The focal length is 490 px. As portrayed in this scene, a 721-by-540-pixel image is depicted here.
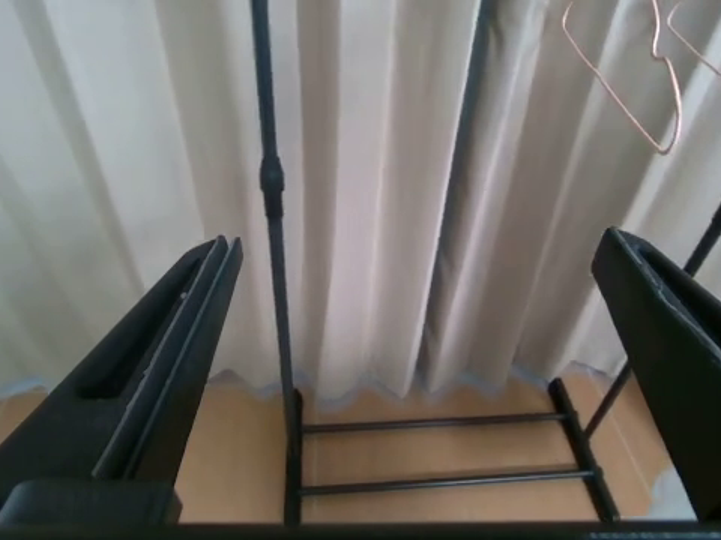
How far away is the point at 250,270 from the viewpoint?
1070 mm

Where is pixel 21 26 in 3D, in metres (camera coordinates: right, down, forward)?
(-0.489, -0.353, 0.724)

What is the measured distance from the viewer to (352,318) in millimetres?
1182

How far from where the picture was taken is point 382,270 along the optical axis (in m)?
1.114

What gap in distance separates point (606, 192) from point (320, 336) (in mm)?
700

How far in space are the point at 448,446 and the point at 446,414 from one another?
0.304 feet

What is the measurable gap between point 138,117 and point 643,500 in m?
1.390

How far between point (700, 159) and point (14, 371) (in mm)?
1707

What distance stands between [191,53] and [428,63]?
36.9 cm

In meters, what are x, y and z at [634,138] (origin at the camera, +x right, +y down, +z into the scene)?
(0.520, -0.250, 0.908)

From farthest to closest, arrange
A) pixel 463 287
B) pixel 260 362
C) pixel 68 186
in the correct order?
1. pixel 260 362
2. pixel 463 287
3. pixel 68 186

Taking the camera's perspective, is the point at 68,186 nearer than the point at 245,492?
Yes

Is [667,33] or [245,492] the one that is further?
[245,492]

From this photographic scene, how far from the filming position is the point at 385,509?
1.150 metres

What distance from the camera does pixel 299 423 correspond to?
1.294m

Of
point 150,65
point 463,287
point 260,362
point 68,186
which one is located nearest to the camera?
point 150,65

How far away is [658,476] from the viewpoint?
122.4 cm

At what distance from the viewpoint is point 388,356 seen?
4.196ft

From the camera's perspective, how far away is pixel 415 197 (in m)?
0.947

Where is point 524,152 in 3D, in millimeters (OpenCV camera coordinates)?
(318, -230, 939)

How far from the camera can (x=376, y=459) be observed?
1238 millimetres

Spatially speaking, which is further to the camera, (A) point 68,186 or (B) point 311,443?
(B) point 311,443

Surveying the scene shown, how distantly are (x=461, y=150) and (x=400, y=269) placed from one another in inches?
12.02
